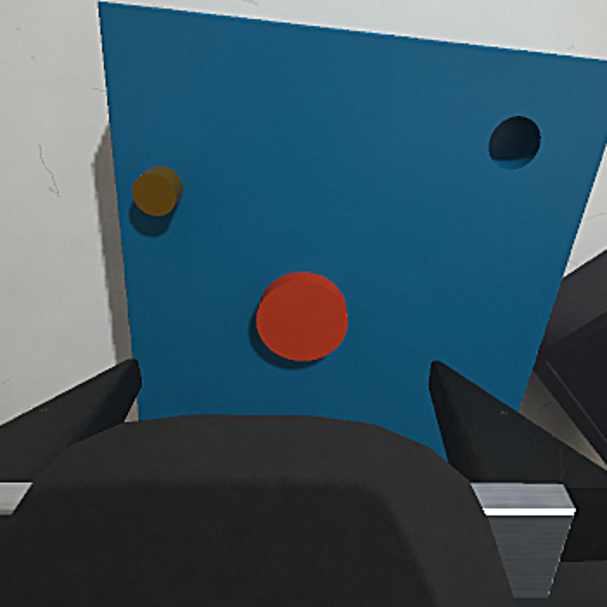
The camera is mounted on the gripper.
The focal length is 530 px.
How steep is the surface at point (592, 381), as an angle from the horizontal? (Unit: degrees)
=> about 0 degrees
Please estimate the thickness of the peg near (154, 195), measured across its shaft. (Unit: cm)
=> about 1 centimeter
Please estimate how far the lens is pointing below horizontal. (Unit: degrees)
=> about 62 degrees
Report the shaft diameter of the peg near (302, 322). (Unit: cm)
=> about 3 centimeters
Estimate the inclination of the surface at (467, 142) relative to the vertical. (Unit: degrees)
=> about 90 degrees
